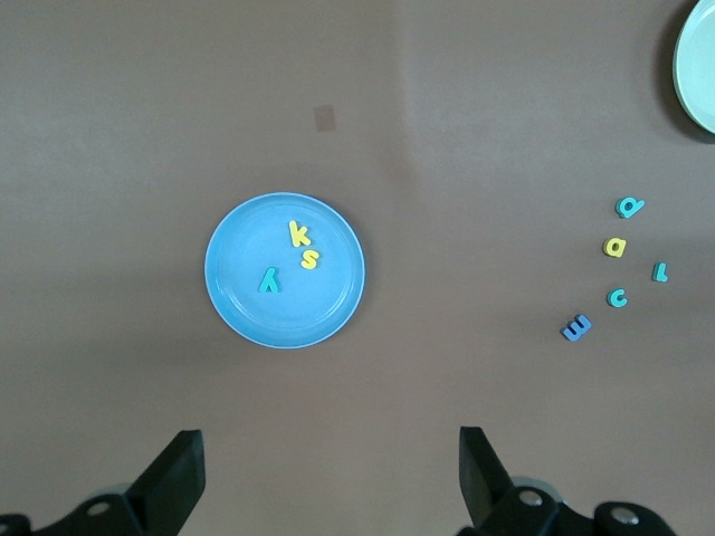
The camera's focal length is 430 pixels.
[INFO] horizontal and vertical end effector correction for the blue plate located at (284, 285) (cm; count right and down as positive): (-8.9, -1.1)
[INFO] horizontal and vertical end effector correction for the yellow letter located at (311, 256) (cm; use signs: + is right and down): (-5.4, -4.9)
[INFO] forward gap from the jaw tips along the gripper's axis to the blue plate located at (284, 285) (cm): 39.8
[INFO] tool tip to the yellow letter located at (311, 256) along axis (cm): 39.5
